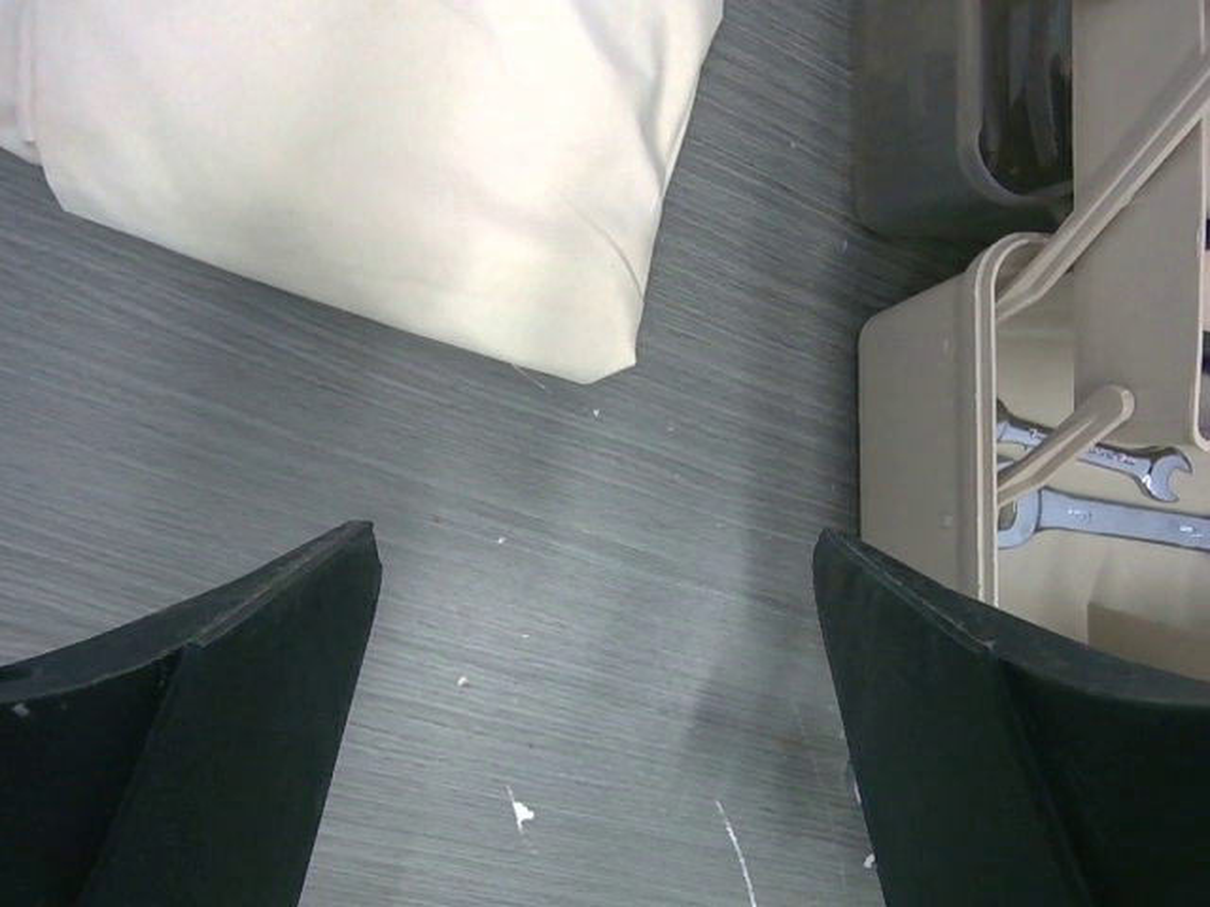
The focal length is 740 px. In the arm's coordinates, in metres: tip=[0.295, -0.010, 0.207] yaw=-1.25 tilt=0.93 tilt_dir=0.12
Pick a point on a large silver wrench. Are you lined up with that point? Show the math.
Large silver wrench: at (1048, 509)
Where the gripper would land, going straight down: (489, 503)
Offset right in the picture ≈ 0.297 m
Offset up in the picture ≈ -0.004 m
Picture right, in the arm's axes = (cos(yaw), sin(yaw)) = (cos(-1.25), sin(-1.25)) = (0.315, -0.949)
Picture up, in the arm's axes = (-sin(yaw), cos(yaw)) = (0.949, 0.315)
Move = offset right · picture right + offset up · picture up = 0.297 · (0.315, -0.949) + (-0.004) · (0.949, 0.315) = (0.090, -0.283) m
Target = tip + move = (0.295, -0.010) + (0.090, -0.283) = (0.385, -0.293) m
Distance to move = √(0.090² + (-0.283)²) = 0.297 m
Lined up (within 0.02 m)? 0.297 ≥ 0.02, so no
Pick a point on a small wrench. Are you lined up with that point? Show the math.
Small wrench: at (1148, 463)
Where the gripper would land, going straight down: (489, 503)
Offset right in the picture ≈ 0.367 m
Offset up in the picture ≈ 0.021 m
Picture right, in the arm's axes = (cos(yaw), sin(yaw)) = (cos(-1.25), sin(-1.25)) = (0.315, -0.949)
Picture up, in the arm's axes = (-sin(yaw), cos(yaw)) = (0.949, 0.315)
Move = offset right · picture right + offset up · picture up = 0.367 · (0.315, -0.949) + 0.021 · (0.949, 0.315) = (0.136, -0.342) m
Target = tip + move = (0.295, -0.010) + (0.136, -0.342) = (0.431, -0.352) m
Distance to move = √(0.136² + (-0.342)²) = 0.368 m
Lined up (within 0.02 m)? 0.368 ≥ 0.02, so no
